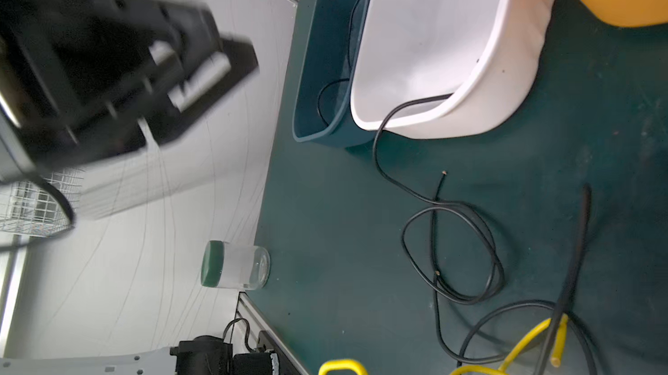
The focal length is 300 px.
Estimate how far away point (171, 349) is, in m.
0.403
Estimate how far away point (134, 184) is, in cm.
62.8
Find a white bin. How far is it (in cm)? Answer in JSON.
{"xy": [456, 24], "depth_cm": 28.2}
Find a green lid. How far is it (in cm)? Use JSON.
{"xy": [214, 254], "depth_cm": 55.0}
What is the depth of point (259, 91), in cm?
75.2
